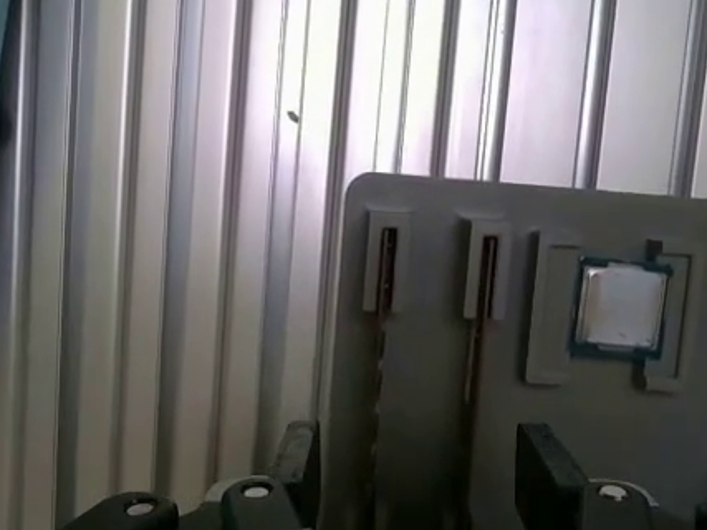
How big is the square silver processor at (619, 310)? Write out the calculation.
Physical size ≈ 3.2 cm
Endpoints: (615, 348), (626, 264)
Size in pixels = √((626 − 615)² + (348 − 264)²) = 85 px
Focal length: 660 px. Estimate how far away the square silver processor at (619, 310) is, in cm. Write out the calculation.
Distance = focal length × physical size / size in pixels = 660 × 3.2 / 85 = 24.8 cm
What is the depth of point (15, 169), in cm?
25.1
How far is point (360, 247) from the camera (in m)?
0.250
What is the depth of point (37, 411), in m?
0.262
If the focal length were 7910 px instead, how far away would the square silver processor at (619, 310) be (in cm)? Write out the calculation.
Distance = focal length × physical size / size in pixels = 7910 × 3.2 / 85 = 297.8 cm
